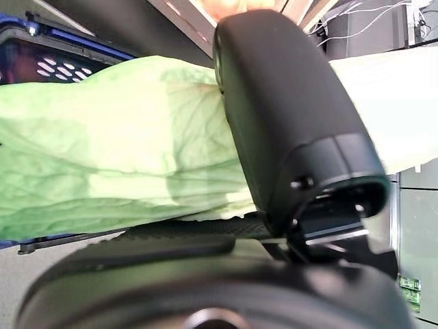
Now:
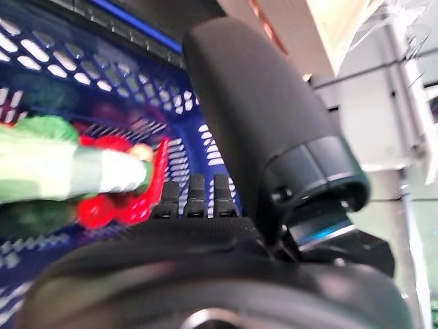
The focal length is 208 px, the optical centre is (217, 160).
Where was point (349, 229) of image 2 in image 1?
on the gripper
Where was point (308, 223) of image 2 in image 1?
on the gripper
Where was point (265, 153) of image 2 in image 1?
on the gripper
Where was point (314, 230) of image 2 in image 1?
on the gripper
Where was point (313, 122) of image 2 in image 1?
on the gripper
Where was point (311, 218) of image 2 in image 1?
on the gripper
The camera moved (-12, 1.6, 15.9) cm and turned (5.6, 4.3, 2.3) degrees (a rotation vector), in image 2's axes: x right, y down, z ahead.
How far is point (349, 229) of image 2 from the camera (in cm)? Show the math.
Same point in image 1: it moves with the camera, so can't triangulate
Depth ≈ 5.3 cm
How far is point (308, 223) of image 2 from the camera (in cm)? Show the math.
Same point in image 1: it moves with the camera, so can't triangulate
Depth ≈ 5.6 cm
